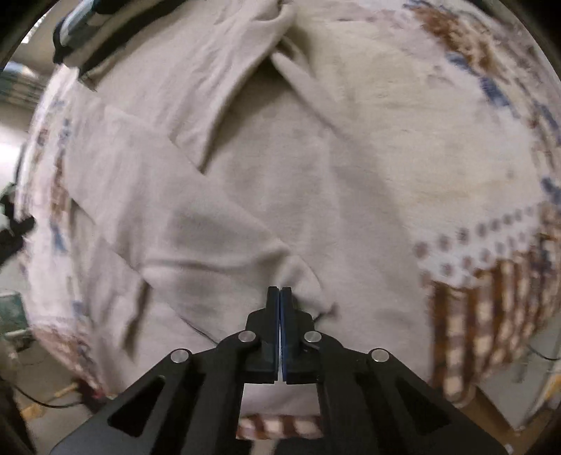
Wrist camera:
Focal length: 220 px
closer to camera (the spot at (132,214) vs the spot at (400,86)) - the spot at (400,86)
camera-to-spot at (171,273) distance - 13.4 cm
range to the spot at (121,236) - 15.1 cm
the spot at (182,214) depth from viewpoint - 13.7 cm
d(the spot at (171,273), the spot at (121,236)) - 7.1 cm
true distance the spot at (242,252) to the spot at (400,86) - 17.0 cm
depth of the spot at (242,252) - 13.4 cm
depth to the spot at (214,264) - 13.5 cm
